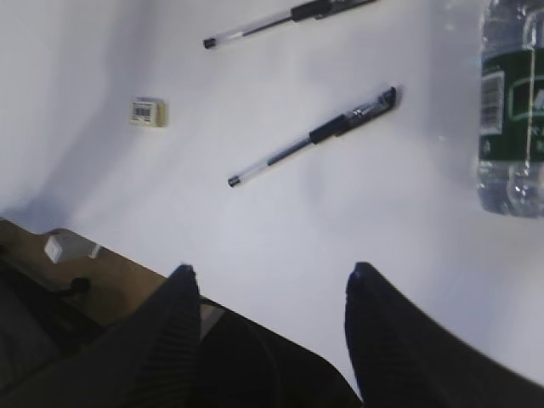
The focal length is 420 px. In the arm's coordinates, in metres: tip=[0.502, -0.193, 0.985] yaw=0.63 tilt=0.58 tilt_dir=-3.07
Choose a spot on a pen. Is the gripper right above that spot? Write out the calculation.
Pen: pixel (363, 114)
Where the gripper would land: (400, 193)
Offset right in the image ≈ -0.027 m
Offset up in the image ≈ 0.054 m
Image right, in the arm's axes = (cos(yaw), sin(yaw)) = (cos(0.63), sin(0.63)) = (0.808, 0.589)
Image up, in the arm's axes = (-sin(yaw), cos(yaw)) = (-0.589, 0.808)
Move = offset right * image right + offset up * image up = -0.027 * (0.808, 0.589) + 0.054 * (-0.589, 0.808) = (-0.054, 0.028) m
Goal = tip + move = (0.502, -0.193) + (-0.054, 0.028) = (0.448, -0.165) m
Length of the move = sqrt((-0.054)^2 + 0.028^2) = 0.061 m
Lined up (within 0.02 m)? 0.061 >= 0.02, so no
